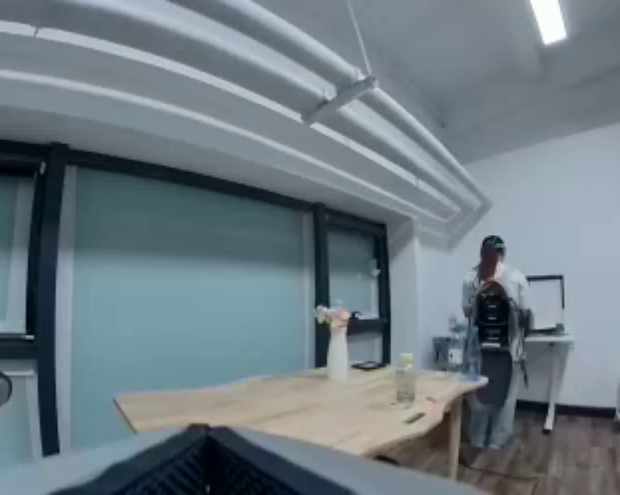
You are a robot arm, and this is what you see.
**When you look at this picture and think about how far things are from the camera, which would you say is nearer, the surface at (437,92) or the surface at (212,230)?**
the surface at (212,230)

**Distance, the surface at (132,324) to the surface at (437,92)? Roughly is fine. Say it as you would aloud.**
three hundred eighty centimetres

**Report the depth value at the surface at (132,324). Roughly is fine. Say it as you would aloud.**
one hundred nineteen centimetres

**What's the range from the camera to the surface at (218,230)? Roughly is fine. Say it as you would aloud.**
one hundred sixty-four centimetres

**So how far away from us is the surface at (18,410) in this picture? Roughly is fine. Say it as you would aloud.**
seventy-three centimetres

